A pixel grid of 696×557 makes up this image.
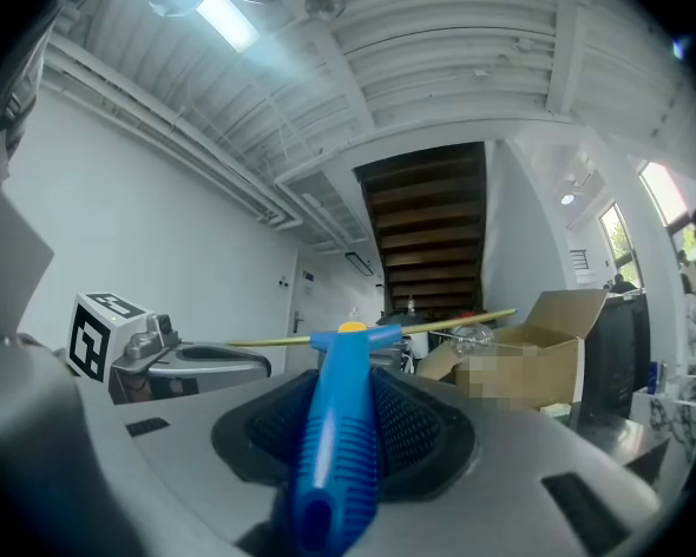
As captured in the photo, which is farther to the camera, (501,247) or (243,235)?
(243,235)

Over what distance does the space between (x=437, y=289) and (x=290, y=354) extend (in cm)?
235.9

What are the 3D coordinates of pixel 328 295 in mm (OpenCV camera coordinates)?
(-403, 355, 3654)

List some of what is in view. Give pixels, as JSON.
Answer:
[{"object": "squeegee", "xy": [340, 441]}]

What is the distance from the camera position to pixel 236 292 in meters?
1.809

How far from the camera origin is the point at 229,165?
131.0cm

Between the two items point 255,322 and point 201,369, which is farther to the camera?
point 255,322

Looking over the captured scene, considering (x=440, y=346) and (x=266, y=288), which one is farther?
(x=266, y=288)

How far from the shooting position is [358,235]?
10.188 feet

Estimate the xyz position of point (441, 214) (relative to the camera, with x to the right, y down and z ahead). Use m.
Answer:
(1.016, -0.698, 1.747)

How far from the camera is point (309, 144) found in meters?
1.511

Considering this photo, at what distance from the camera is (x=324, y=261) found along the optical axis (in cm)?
363.5

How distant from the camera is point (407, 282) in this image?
2.590 metres

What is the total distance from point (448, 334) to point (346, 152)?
1687mm

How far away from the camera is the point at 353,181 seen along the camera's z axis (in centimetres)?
171.5

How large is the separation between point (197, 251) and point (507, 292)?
3.063 meters

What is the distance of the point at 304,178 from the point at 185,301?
1849 mm

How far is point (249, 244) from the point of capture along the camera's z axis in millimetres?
2011
